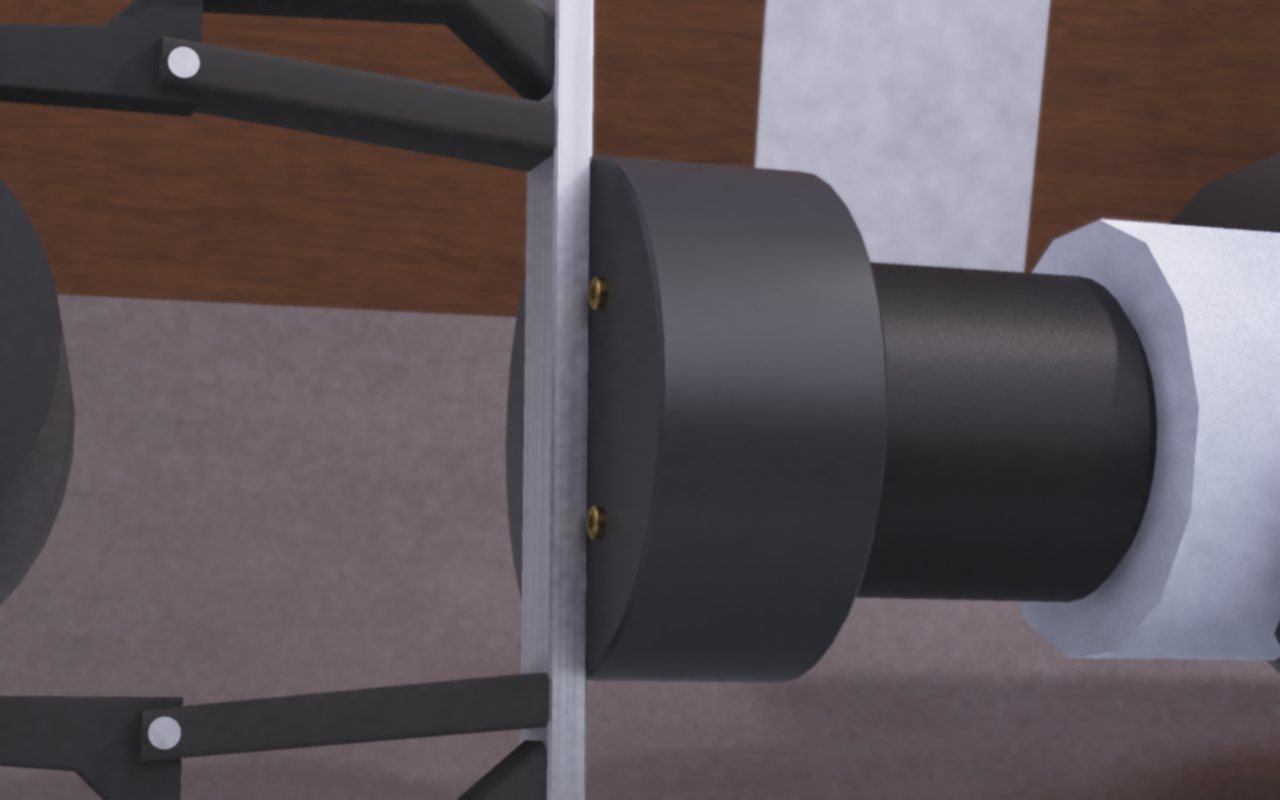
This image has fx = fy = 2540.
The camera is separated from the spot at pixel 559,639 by 14.7 inches.
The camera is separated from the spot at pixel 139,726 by 14.0 inches.
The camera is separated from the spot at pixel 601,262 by 14.9 inches.
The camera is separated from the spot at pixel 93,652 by 19.3 inches.
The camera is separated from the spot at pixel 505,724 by 14.6 inches.
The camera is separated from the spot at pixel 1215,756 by 18.5 inches.
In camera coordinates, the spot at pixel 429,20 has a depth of 15.4 inches.
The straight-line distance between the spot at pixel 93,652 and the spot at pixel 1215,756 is 8.4 inches.
